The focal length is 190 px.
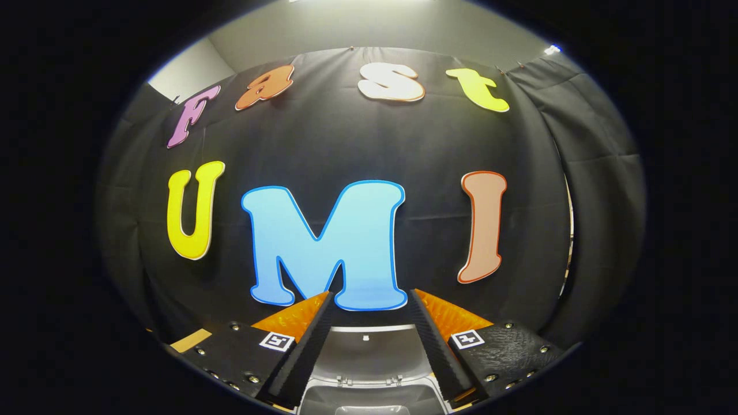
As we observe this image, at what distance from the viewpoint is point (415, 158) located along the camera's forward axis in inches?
14.11

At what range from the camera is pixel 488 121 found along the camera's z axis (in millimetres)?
379

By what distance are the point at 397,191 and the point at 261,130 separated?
0.365 m

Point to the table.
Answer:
(190, 339)

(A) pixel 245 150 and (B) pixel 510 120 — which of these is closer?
(A) pixel 245 150

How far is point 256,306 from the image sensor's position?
1.077 feet

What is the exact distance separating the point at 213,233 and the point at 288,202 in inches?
9.36

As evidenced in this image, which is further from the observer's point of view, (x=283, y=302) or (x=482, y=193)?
(x=482, y=193)

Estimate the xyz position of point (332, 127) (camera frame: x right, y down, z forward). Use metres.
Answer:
(-0.084, -0.213, 0.357)

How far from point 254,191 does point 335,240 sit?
8.40 inches

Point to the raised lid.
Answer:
[365,351]

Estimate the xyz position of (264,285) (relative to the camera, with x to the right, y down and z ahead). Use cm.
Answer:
(-23.2, 18.1, 32.8)

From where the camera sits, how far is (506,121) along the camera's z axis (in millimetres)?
383

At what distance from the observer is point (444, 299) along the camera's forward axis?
35.1 cm

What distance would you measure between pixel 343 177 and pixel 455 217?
0.806 feet

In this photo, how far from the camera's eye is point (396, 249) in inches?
13.53

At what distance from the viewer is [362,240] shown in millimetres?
338

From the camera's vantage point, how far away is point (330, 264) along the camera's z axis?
1.089 feet
